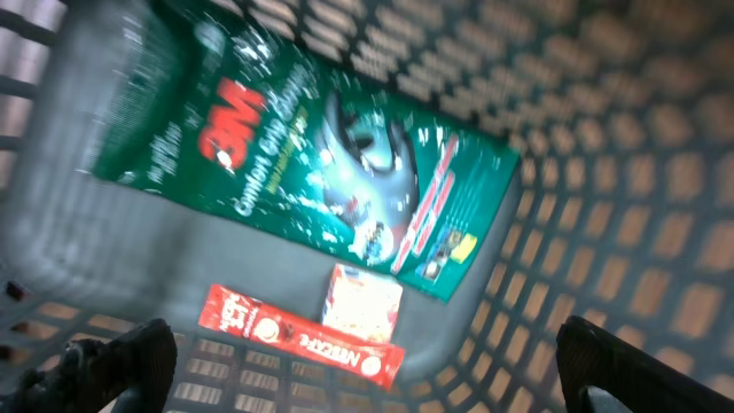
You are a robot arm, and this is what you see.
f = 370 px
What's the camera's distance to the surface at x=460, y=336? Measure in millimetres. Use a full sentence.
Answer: The estimated depth of the surface at x=460, y=336 from the camera is 322 mm.
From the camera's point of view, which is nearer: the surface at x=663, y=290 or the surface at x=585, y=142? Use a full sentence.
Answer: Between the surface at x=585, y=142 and the surface at x=663, y=290, the nearer to the camera turns out to be the surface at x=663, y=290.
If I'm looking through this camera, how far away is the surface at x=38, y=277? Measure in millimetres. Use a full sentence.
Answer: The surface at x=38, y=277 lies at roughly 256 mm from the camera.
